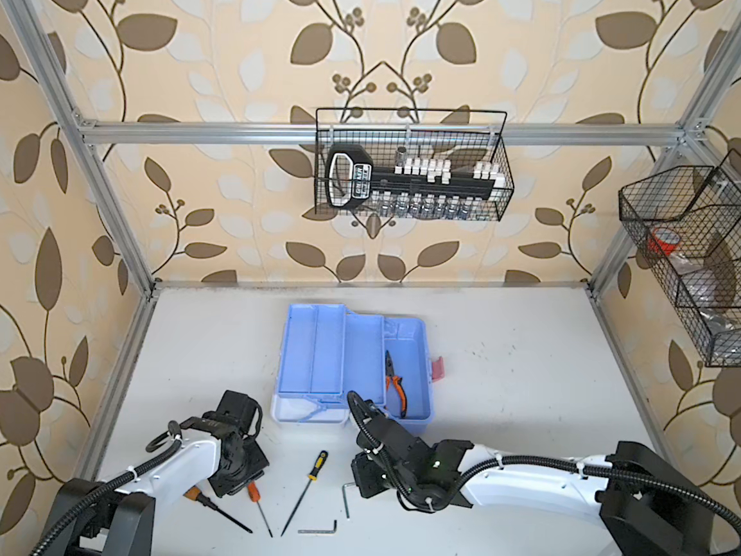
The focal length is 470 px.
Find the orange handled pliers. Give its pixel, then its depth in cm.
(391, 379), 103.2 cm
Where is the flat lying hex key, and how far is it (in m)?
(333, 531), 0.842 m
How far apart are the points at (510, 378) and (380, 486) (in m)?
0.474
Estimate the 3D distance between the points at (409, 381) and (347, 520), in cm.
32.6
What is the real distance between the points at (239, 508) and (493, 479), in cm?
50.1
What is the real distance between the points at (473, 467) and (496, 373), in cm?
54.5
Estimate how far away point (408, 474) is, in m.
0.649
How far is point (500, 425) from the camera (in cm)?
97.9
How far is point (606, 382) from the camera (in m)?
1.050
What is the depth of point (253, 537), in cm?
84.3
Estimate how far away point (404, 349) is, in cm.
108.8
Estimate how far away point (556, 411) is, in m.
0.997
